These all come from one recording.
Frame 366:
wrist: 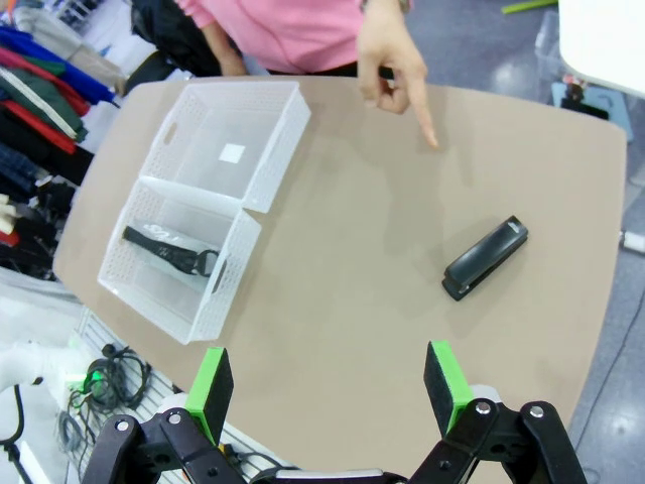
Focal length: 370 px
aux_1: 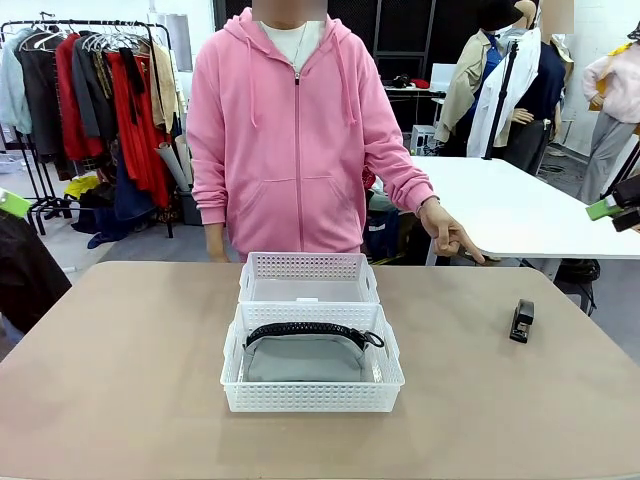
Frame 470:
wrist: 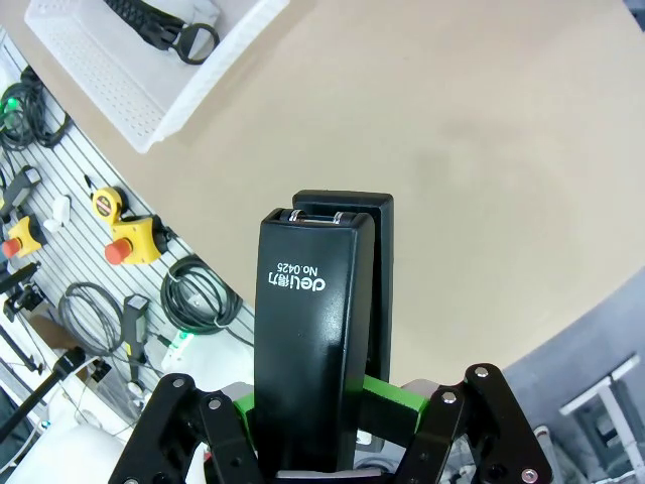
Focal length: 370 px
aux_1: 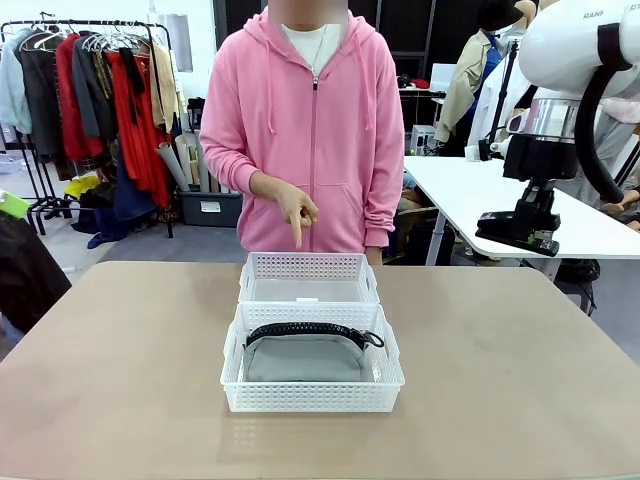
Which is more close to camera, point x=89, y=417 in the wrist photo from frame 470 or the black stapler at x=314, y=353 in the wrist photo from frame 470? black stapler at x=314, y=353 in the wrist photo from frame 470
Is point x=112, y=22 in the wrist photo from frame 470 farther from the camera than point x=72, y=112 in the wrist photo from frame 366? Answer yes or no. No.
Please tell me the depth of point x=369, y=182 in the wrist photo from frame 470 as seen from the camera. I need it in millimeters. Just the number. 373
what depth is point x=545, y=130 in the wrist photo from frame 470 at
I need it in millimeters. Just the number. 312
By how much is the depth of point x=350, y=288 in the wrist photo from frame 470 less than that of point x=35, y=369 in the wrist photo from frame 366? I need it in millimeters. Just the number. 604
